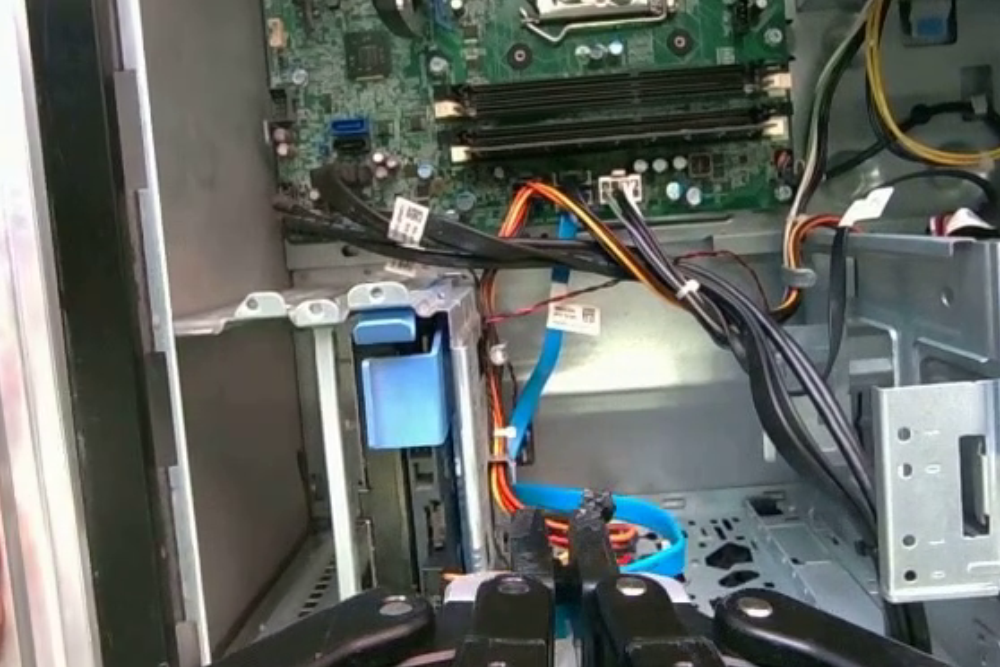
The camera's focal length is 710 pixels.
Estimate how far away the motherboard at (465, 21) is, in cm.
33.2
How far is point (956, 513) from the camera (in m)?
0.193
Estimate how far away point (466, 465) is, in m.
0.212
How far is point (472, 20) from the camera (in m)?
0.332
